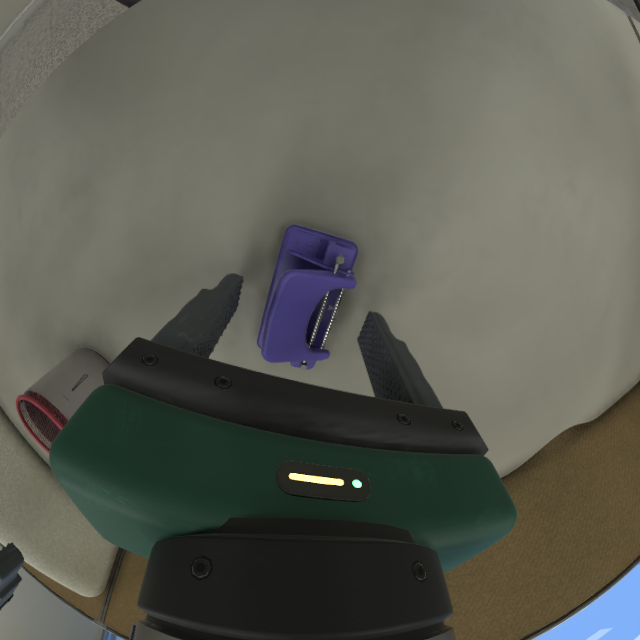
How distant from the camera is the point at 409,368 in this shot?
12.6 cm

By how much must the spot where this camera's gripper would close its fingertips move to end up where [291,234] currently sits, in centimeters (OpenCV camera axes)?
(-0.8, -5.0, -0.5)

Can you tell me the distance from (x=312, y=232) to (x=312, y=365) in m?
0.10

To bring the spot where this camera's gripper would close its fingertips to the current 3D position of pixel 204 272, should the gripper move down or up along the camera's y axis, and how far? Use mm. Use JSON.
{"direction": "up", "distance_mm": 30}

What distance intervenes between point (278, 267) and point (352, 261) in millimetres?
52

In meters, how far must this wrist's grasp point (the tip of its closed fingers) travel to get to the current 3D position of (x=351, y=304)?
0.05

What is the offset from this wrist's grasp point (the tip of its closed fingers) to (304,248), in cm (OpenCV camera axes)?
(0.1, -4.1, -0.1)

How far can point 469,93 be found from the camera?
5.71 inches

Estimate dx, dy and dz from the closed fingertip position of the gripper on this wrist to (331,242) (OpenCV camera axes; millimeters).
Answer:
(19, -42, -12)

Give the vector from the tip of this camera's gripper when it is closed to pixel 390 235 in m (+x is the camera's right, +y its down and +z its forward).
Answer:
(0.064, -0.055, 0.010)

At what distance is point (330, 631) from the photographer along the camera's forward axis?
0.02m

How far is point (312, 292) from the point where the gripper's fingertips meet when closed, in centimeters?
2.8

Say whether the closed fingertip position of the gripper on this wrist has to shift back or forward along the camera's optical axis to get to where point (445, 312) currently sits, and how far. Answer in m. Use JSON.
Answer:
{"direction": "forward", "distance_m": 0.038}

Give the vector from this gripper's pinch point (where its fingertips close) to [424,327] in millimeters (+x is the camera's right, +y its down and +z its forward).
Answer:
(101, 14, 43)

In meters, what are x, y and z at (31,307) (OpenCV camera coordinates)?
(-0.338, -0.015, 0.200)

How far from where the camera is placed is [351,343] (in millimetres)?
231

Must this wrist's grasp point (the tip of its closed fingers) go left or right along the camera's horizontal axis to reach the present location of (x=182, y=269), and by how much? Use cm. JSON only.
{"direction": "left", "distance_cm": 9.7}

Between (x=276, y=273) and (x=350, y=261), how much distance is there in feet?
0.17

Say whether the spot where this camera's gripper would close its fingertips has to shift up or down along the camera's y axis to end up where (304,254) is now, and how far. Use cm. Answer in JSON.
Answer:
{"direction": "up", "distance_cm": 3.7}

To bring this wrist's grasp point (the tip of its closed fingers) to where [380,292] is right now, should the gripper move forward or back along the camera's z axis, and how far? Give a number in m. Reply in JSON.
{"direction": "forward", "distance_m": 0.028}
